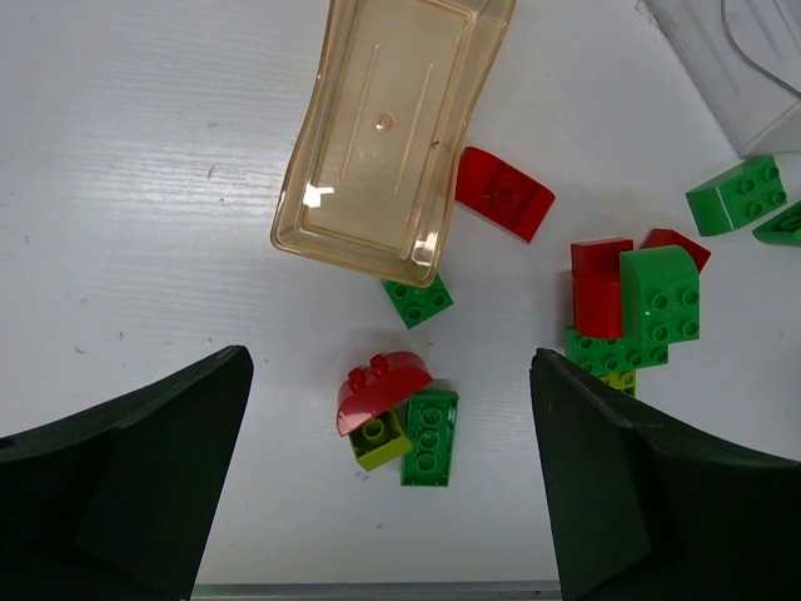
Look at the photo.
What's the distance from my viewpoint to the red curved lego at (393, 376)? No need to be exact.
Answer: Around 11 in
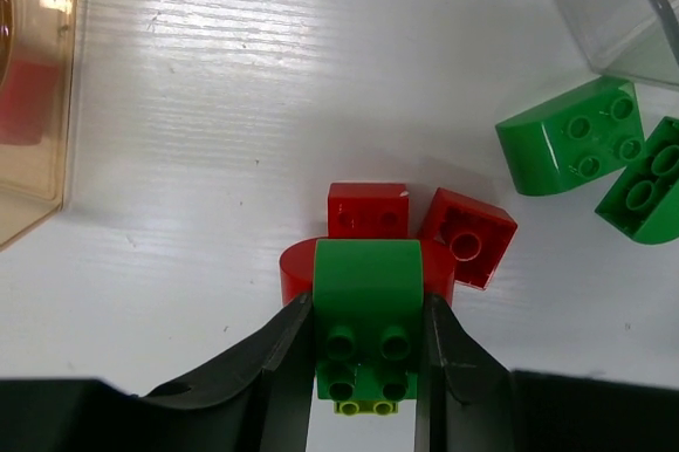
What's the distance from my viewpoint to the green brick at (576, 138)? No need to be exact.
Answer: Around 7 in
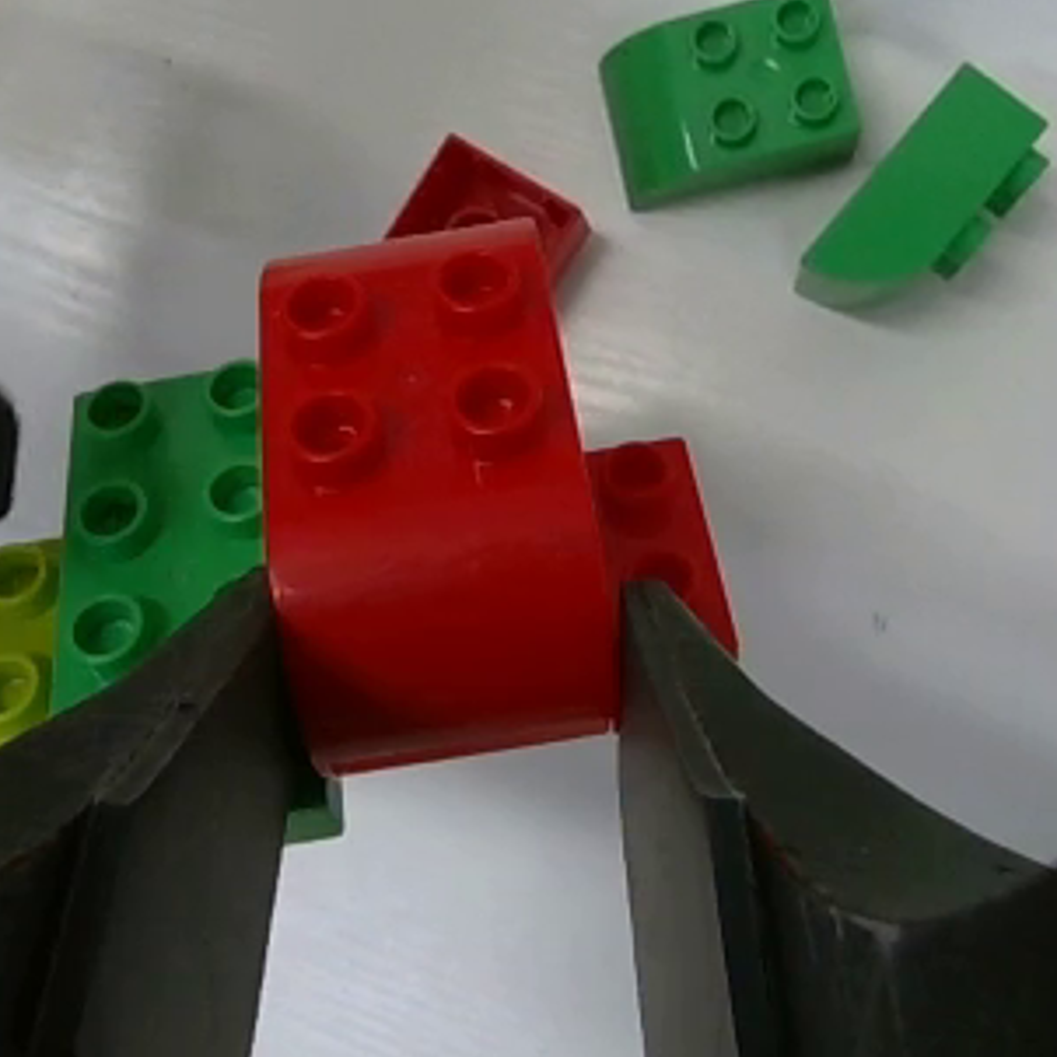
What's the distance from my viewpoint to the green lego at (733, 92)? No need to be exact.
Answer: Around 11 in
